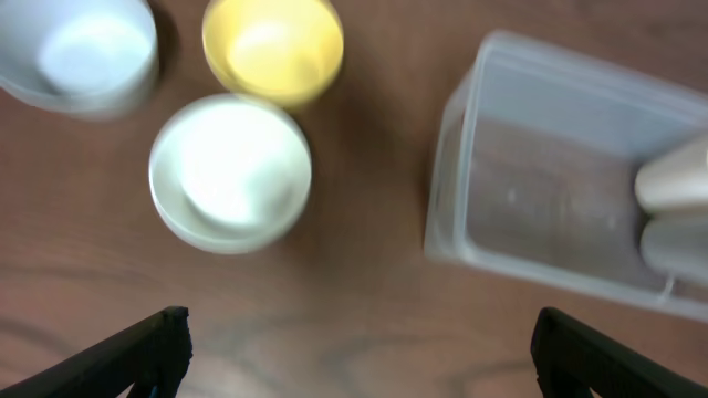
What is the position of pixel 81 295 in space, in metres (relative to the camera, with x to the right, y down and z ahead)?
(-0.217, 0.076, 0.281)

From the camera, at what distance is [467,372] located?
32.4 centimetres

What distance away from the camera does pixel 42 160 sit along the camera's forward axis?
296 millimetres

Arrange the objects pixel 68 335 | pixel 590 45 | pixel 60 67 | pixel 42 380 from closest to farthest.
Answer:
pixel 42 380, pixel 68 335, pixel 60 67, pixel 590 45

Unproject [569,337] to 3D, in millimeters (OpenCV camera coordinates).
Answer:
(46, 30, 77)

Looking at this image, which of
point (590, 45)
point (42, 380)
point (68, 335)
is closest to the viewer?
point (42, 380)

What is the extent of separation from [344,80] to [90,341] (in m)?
0.32

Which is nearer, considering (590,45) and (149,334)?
(149,334)

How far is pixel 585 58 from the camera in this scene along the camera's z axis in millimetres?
431

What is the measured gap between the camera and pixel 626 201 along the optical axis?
1.300ft

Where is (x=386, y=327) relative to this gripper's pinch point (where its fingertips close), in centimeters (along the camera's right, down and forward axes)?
(2.8, 8.0, 22.4)

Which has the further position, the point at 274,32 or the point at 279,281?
the point at 274,32

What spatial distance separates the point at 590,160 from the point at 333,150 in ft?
0.94

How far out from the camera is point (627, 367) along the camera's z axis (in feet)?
0.21

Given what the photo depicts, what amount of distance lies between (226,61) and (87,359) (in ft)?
1.05

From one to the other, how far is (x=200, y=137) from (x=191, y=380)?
196mm

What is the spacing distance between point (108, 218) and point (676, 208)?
20.41 inches

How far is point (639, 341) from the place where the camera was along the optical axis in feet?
1.19

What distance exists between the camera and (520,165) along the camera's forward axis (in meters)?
0.38

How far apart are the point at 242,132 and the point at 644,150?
402 mm

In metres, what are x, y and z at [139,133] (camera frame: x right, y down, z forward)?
(-0.191, -0.059, 0.316)

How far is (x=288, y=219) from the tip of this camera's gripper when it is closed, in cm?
21.2

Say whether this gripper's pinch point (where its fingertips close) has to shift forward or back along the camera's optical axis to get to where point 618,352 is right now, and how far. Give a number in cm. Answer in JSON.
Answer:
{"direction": "back", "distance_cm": 2.7}

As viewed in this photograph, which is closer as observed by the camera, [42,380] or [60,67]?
[42,380]

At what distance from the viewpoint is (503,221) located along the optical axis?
363 millimetres

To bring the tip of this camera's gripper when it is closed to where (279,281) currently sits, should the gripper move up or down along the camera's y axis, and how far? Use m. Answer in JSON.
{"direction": "down", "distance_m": 0.037}

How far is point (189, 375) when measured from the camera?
0.928ft
